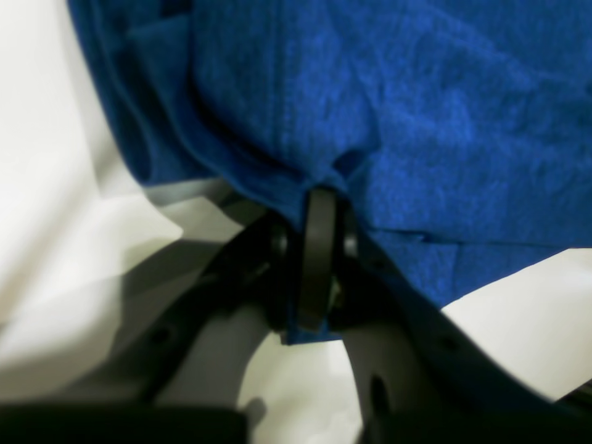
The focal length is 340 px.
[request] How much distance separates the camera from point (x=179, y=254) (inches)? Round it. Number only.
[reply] 4
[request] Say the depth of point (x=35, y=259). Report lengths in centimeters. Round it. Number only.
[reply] 9
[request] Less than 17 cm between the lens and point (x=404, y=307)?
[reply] Yes.
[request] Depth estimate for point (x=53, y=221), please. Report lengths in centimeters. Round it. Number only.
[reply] 9
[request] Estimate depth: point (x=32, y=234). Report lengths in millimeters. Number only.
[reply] 89
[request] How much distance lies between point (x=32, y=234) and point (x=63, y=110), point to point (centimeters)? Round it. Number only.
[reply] 3
